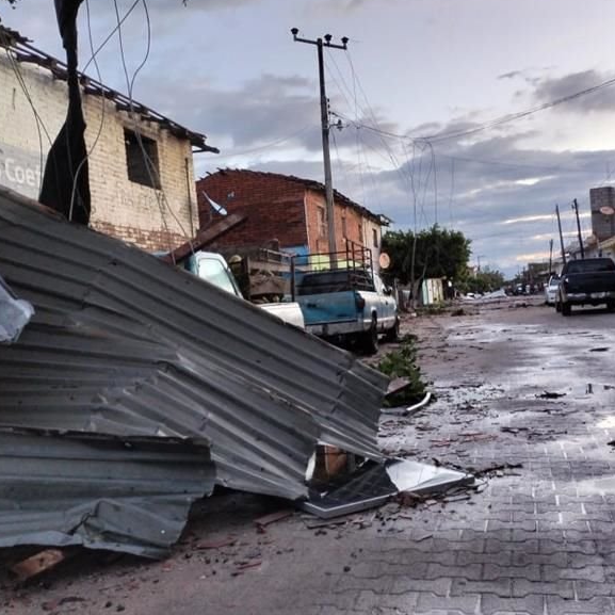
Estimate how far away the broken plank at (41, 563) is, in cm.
349.8
